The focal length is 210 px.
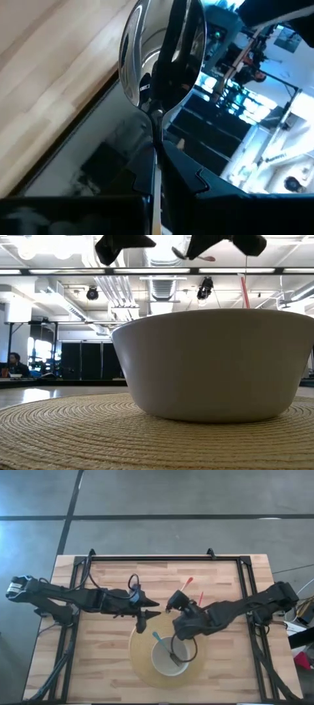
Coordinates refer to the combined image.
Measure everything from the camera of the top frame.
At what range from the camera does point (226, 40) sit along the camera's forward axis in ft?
11.03

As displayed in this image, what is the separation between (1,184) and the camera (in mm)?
395

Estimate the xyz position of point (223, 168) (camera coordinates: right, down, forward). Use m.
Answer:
(1.285, 0.988, 4.253)

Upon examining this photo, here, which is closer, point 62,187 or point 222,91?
point 62,187

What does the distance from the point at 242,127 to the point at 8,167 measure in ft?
14.60

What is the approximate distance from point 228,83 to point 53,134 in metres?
3.68

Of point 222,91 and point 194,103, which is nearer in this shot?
point 222,91

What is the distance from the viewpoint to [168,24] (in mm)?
102

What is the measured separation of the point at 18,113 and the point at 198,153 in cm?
421.0

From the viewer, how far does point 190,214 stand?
0.07m

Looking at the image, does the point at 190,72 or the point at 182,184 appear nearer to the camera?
the point at 182,184

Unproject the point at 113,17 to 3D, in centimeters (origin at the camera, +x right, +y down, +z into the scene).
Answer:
(-8.6, -19.9, 41.3)

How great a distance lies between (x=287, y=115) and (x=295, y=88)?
0.51 meters

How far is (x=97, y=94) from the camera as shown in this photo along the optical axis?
20.04 inches

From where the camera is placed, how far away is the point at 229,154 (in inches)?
168.79

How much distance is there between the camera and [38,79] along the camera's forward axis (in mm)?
337

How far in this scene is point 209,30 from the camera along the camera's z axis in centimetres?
339.5

